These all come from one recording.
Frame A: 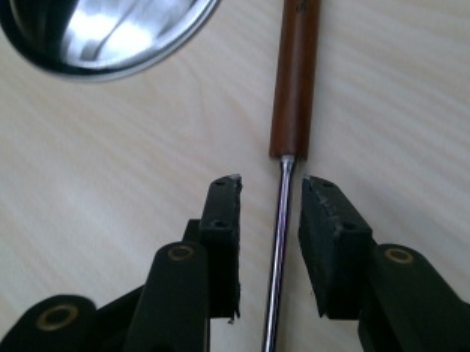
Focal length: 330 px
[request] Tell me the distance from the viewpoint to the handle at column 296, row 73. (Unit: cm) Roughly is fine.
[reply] roughly 15 cm
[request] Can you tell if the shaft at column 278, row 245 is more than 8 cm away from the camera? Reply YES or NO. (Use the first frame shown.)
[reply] YES
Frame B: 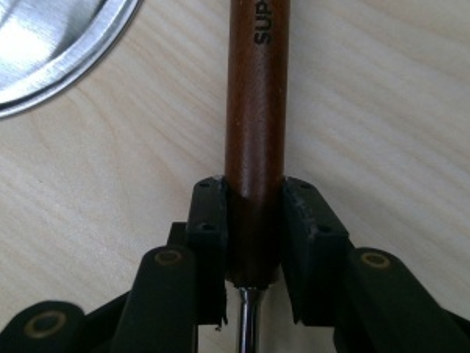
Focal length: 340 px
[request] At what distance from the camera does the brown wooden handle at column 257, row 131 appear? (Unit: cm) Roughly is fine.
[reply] roughly 9 cm
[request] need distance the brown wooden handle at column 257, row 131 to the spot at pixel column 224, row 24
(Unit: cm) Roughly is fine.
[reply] roughly 6 cm
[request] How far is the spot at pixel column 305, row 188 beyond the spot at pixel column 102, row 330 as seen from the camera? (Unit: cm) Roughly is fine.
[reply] roughly 3 cm
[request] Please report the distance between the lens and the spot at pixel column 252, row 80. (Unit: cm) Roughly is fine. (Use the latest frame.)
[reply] roughly 9 cm
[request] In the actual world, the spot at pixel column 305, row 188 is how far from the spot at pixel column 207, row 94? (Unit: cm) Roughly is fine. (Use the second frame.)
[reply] roughly 5 cm
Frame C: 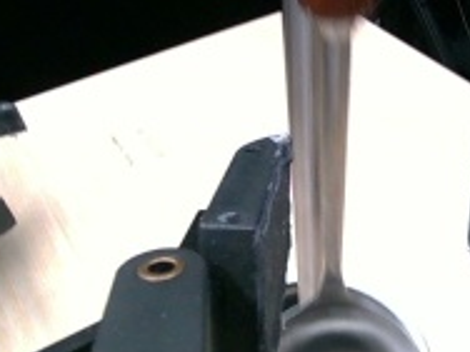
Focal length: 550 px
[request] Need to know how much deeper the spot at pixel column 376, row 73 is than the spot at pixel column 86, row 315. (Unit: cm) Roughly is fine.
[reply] roughly 17 cm
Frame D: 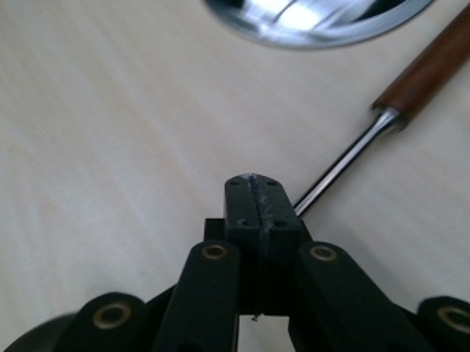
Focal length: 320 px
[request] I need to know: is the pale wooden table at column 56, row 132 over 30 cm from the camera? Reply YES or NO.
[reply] NO
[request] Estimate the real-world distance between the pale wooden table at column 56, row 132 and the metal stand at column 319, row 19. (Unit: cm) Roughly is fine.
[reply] roughly 15 cm
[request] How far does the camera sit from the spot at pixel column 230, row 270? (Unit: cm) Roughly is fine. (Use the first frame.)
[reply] roughly 7 cm
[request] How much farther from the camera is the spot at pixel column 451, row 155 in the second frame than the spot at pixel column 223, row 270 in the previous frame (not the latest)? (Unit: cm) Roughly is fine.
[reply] 4 cm
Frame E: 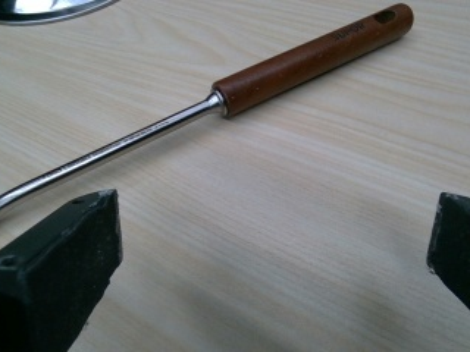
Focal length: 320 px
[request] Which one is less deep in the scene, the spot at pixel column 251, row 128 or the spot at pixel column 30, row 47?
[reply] the spot at pixel column 251, row 128
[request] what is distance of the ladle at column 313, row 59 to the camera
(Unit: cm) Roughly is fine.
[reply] roughly 16 cm
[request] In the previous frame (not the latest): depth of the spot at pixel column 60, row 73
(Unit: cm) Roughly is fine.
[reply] roughly 18 cm
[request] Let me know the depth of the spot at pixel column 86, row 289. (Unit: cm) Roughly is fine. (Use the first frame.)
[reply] roughly 16 cm
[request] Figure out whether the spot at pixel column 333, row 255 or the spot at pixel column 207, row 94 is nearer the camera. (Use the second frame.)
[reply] the spot at pixel column 333, row 255
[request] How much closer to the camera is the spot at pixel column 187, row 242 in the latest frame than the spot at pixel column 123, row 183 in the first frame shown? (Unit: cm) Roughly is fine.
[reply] 4 cm
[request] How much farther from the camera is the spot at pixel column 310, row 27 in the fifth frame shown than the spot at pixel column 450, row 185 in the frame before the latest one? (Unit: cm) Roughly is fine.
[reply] 6 cm
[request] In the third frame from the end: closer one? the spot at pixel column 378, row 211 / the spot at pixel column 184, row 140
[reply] the spot at pixel column 378, row 211
